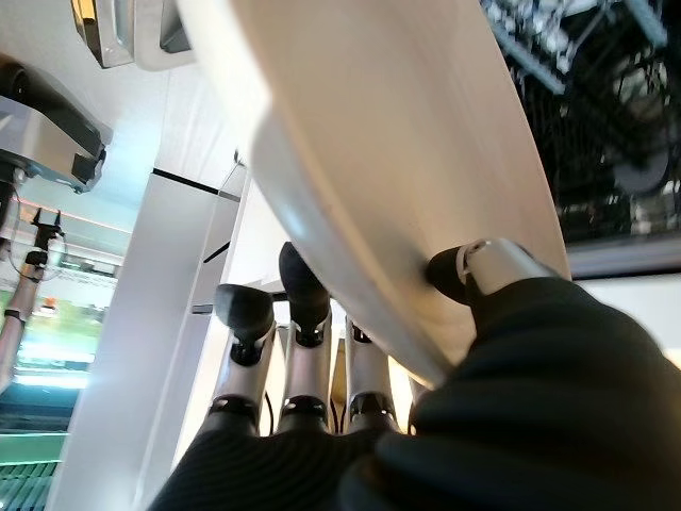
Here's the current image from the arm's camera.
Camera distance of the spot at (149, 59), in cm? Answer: That's 34.6 centimeters.
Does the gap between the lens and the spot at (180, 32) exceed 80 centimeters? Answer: no
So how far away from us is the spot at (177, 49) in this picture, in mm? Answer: 348 millimeters.
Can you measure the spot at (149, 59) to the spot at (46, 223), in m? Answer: I'd say 1.200 meters.
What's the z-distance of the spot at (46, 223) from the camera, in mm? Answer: Close to 1190 millimeters.
